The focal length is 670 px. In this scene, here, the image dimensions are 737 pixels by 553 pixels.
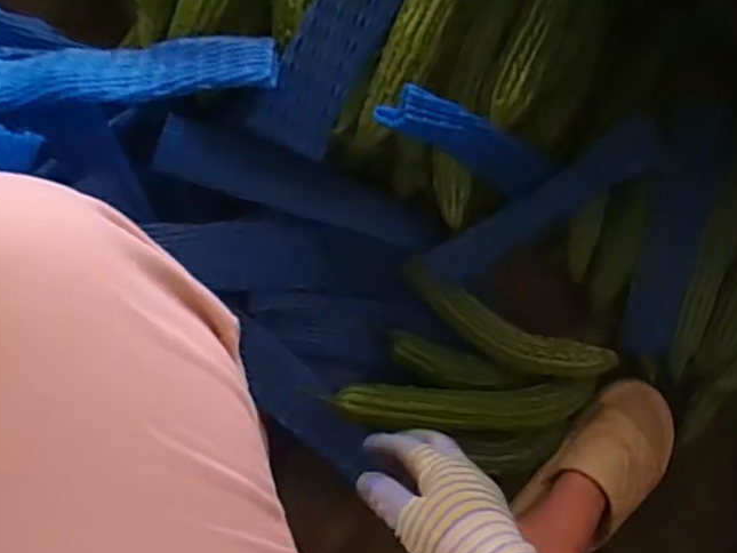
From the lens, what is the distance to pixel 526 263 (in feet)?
2.105

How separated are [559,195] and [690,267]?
0.135 meters

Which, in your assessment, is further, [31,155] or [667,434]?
[667,434]

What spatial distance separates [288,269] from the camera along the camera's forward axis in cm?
60.0

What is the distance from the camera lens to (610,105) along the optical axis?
62.2 cm

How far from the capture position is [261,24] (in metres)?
0.546

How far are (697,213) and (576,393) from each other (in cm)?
19.4

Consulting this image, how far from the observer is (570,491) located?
54.8 cm

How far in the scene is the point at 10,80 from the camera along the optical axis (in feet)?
1.743

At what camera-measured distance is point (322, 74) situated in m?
0.523

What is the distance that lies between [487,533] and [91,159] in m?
0.412

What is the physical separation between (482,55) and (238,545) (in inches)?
16.50

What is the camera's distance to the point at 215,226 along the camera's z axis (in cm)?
57.7

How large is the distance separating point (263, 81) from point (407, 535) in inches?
12.86

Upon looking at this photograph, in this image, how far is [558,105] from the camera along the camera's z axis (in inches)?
23.10

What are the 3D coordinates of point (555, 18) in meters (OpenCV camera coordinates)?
(0.152, -0.200, 0.551)

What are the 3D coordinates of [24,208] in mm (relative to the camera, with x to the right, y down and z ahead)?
(-133, -24, 285)

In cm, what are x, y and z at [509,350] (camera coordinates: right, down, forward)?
(13.1, 6.9, 59.8)

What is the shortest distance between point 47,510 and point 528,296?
0.463m

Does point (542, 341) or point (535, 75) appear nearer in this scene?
point (535, 75)

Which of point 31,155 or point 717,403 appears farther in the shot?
point 717,403
